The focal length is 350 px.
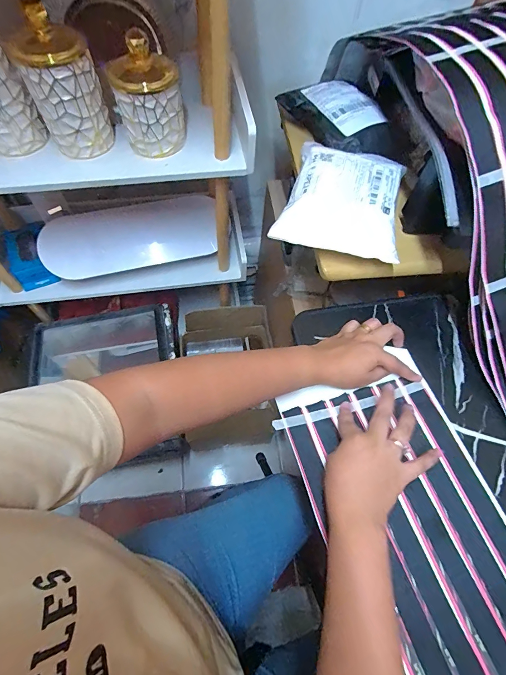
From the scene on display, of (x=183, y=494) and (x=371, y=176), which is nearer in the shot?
(x=371, y=176)

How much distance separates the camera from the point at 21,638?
0.194 metres

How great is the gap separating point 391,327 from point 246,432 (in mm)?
705

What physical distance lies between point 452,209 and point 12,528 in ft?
1.710

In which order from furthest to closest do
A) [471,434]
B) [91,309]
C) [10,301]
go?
[91,309] > [10,301] > [471,434]

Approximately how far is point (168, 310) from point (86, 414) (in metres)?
0.705

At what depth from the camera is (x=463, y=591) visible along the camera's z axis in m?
0.364

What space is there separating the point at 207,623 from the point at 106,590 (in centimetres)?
20.9

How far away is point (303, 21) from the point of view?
27.75 inches

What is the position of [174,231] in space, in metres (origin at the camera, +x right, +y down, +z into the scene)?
(-0.181, -0.243, 0.798)

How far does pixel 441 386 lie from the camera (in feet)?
1.527

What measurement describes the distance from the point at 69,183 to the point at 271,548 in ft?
2.184

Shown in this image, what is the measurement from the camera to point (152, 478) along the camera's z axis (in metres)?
1.041

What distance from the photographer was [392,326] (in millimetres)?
470

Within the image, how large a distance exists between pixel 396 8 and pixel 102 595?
3.384 ft

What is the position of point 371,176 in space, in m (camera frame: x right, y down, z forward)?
(0.168, -0.229, 0.492)

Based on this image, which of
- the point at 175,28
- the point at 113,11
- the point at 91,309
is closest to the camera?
the point at 113,11

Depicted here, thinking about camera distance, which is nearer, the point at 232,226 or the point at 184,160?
the point at 184,160

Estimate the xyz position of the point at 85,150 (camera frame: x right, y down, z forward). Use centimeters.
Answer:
(-26.9, -30.0, 55.8)

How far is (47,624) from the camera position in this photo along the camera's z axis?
20.4 centimetres

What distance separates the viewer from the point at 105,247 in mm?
778

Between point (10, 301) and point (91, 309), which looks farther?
point (91, 309)

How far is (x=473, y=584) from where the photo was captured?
0.364m
